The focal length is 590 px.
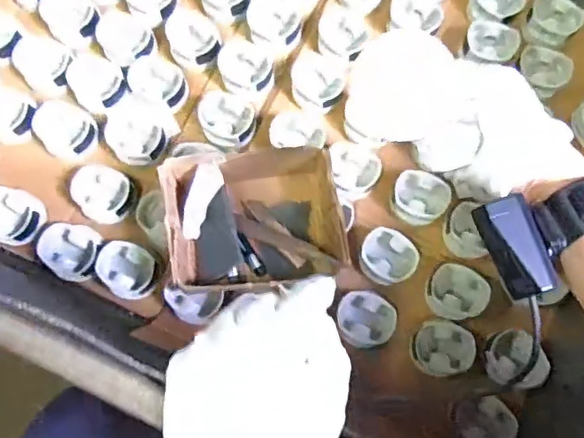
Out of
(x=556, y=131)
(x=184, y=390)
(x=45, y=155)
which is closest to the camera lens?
(x=184, y=390)

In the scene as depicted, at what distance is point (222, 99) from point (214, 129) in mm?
47

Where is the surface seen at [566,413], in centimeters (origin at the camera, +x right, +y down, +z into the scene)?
(34.1, 24.2, 72.7)

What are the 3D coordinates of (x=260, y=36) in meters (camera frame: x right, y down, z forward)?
(-0.047, -0.271, 0.882)

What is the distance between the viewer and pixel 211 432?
0.328m

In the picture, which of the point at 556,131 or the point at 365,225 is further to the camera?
the point at 365,225

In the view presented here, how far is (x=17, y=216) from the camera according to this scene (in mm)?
826

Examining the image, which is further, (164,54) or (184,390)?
(164,54)

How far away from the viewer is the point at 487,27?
2.847ft

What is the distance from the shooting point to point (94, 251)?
789mm

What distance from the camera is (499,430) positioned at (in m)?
0.743

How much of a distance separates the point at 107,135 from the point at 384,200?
0.405 metres

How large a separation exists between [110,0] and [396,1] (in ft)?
1.396

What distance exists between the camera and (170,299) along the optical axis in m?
0.781

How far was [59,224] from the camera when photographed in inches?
32.17

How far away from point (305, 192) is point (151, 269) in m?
0.227

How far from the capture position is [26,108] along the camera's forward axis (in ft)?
2.825

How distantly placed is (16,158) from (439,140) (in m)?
0.643

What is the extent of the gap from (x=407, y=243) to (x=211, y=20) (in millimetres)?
438

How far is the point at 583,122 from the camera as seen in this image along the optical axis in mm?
836

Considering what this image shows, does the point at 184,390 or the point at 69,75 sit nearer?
the point at 184,390

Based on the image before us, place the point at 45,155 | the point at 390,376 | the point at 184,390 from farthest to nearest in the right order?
the point at 45,155 > the point at 390,376 > the point at 184,390

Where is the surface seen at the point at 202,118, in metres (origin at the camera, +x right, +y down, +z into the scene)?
(-0.126, -0.142, 0.839)
